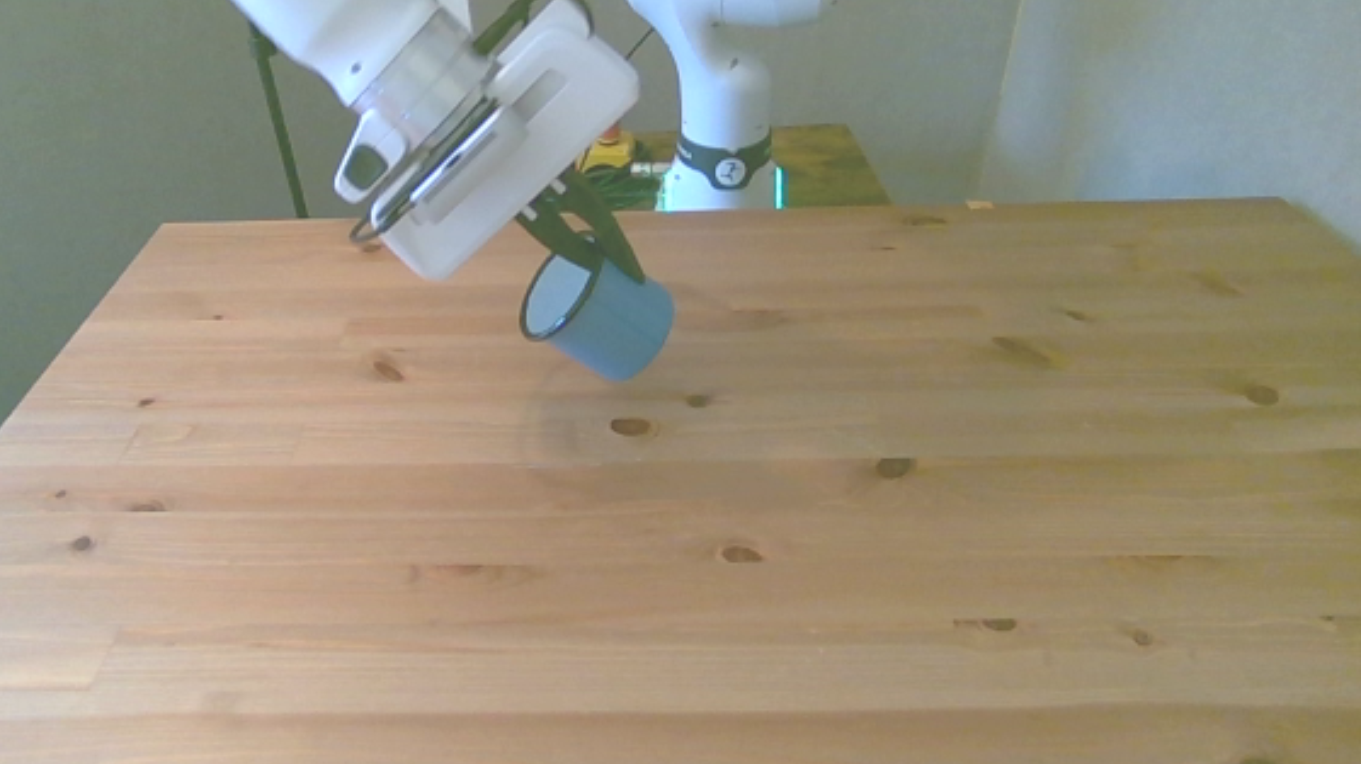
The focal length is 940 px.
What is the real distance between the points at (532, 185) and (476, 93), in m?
0.069
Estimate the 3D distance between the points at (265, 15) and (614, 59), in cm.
20.8
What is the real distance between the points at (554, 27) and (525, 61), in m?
0.027
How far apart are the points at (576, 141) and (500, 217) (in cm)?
7.3
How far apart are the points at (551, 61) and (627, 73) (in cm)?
4.7
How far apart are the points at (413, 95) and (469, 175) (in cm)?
7.1
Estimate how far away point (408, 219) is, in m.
0.629
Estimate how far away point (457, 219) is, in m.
0.626
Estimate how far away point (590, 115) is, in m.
0.589
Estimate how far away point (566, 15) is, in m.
0.575
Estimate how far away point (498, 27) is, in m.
0.579
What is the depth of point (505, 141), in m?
0.599
